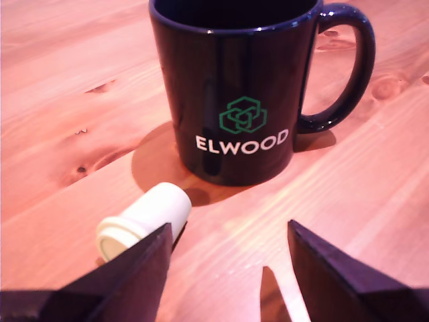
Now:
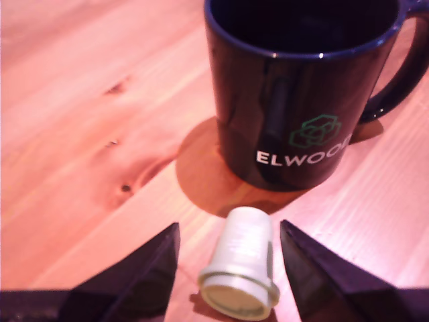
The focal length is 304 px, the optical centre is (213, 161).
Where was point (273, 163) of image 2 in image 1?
[211, 150]
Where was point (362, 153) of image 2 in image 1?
[310, 160]
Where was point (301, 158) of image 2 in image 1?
[235, 146]
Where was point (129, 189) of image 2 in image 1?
[84, 171]
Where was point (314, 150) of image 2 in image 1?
[245, 138]
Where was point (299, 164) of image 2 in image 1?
[234, 152]
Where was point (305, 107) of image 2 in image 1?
[227, 88]
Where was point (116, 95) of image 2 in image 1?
[98, 94]
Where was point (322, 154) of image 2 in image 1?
[255, 144]
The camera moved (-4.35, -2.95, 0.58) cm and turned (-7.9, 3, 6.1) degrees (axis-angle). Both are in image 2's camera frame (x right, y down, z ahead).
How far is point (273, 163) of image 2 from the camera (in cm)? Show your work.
Match in image 1: (211, 150)
Lens distortion: small
Corrected for the turn = (211, 150) rotated by (7.9, -3, -6.1) degrees = (191, 109)
Disparity in x = 191 − 273 = -82 px
Pixels from centre = 191 − 213 = -22 px
Depth = (focal length × move right − pixels from centre × move ahead) / disparity = (304 × (-4.35) − (-22) × 0.58) / (-82) = (-1322.4 − (-12.76)) / (-82) = -1309.64 / (-82) = 16.0 cm
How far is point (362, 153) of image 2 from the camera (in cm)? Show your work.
Match in image 1: (310, 160)
Lens distortion: small
Corrected for the turn = (310, 160) rotated by (7.9, -3, -6.1) degrees = (291, 109)
Disparity in x = 291 − 362 = -71 px
Pixels from centre = 291 − 213 = 78 px
Depth = (focal length × move right − pixels from centre × move ahead) / disparity = (304 × (-4.35) − 78 × 0.58) / (-71) = (-1322.4 − 45.24) / (-71) = -1367.64 / (-71) = 19.3 cm
